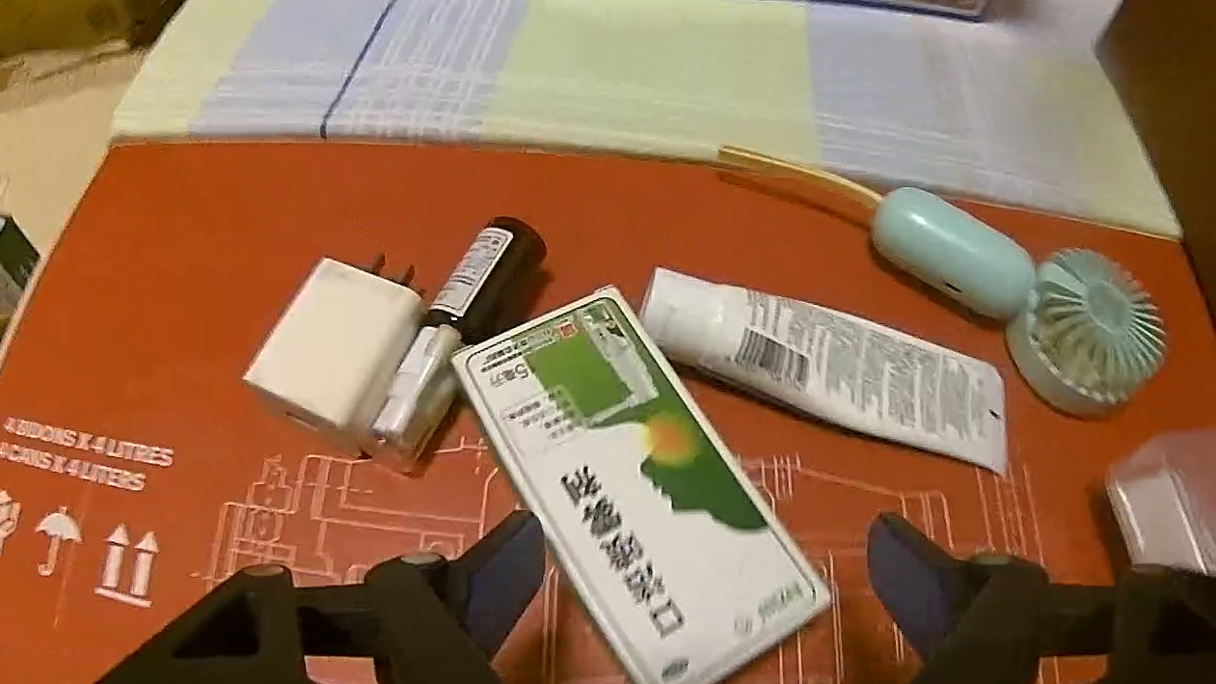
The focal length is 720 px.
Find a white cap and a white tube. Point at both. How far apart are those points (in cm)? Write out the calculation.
White cap: at (681, 309), depth ≈ 22.2 cm
White tube: at (858, 374), depth ≈ 23.9 cm
Offset in the image plane ≈ 6.3 cm
Depth offset = 23.9 - 22.2 = 1.7 cm
Straight-line distance = sqrt(offset in the image plane^2 + depth offset^2) = sqrt(6.3^2 + 1.7^2) = 6.5 cm
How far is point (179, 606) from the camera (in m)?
0.17
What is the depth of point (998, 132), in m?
0.34
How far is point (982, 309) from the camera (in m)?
0.27
